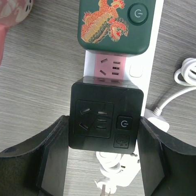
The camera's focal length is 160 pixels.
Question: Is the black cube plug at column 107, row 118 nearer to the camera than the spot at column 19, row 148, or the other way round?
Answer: The spot at column 19, row 148.

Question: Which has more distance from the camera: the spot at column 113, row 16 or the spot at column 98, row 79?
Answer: The spot at column 98, row 79.

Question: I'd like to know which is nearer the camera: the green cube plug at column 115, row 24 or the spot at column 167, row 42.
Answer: The green cube plug at column 115, row 24.

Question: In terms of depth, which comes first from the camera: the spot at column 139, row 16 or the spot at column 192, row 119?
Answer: The spot at column 139, row 16.

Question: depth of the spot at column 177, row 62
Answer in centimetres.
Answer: 25.6 cm.

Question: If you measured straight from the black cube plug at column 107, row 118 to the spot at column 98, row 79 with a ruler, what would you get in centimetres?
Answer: 4.4 cm.

